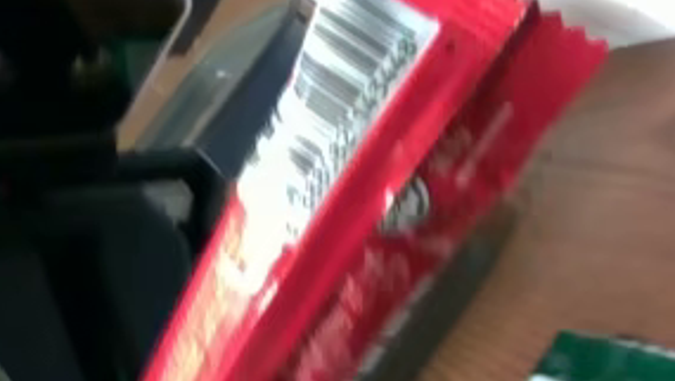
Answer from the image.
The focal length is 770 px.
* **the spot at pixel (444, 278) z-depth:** 65 cm
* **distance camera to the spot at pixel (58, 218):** 15 cm
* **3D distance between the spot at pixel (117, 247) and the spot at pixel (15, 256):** 2 cm
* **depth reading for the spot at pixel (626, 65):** 73 cm
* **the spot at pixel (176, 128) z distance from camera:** 73 cm
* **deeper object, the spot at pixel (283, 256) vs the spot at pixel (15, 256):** the spot at pixel (15, 256)
